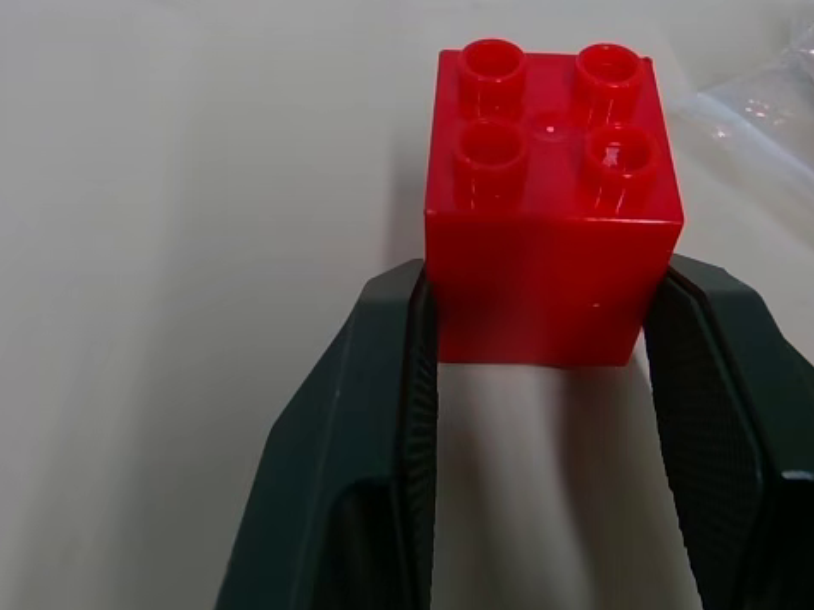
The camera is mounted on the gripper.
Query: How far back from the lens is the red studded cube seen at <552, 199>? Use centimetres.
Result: 7.9
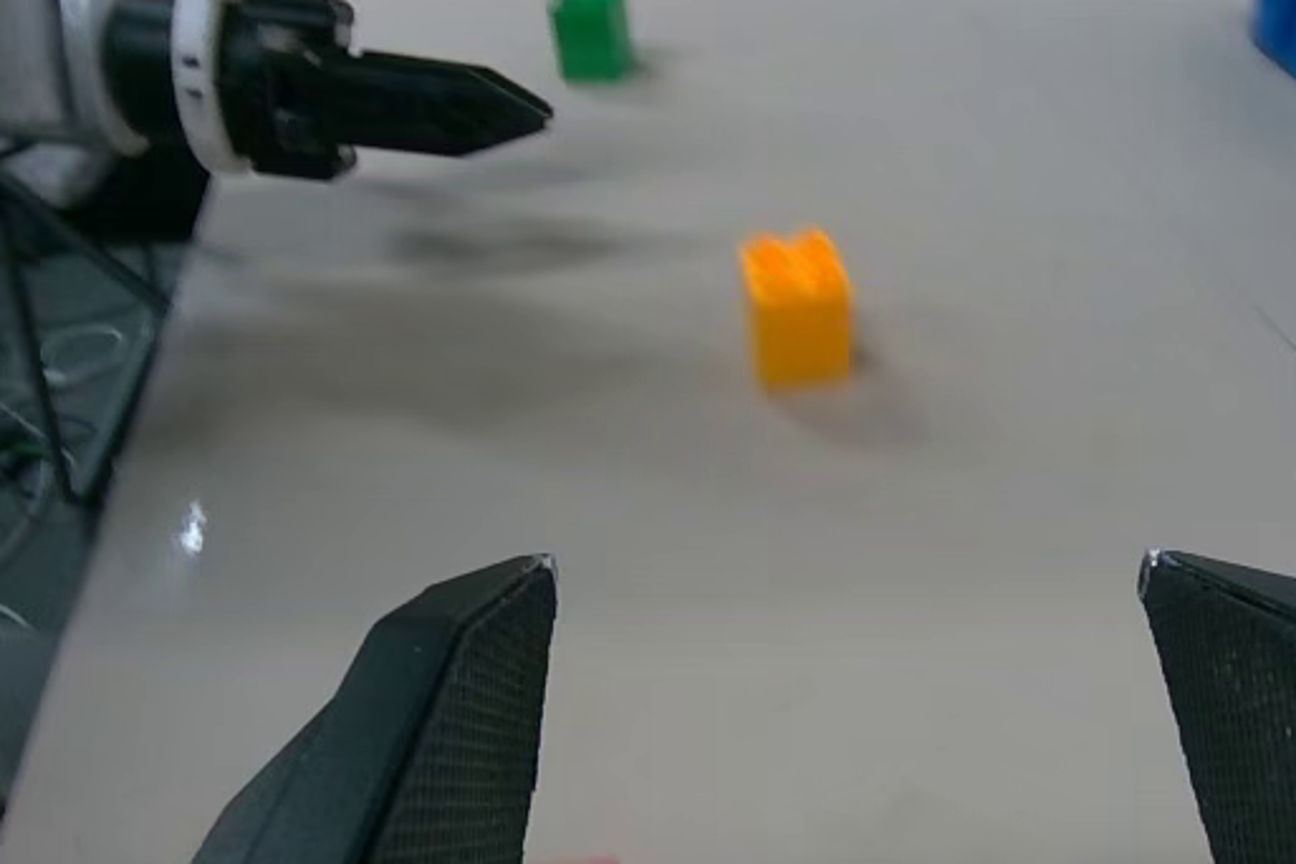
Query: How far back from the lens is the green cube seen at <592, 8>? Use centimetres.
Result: 43.3
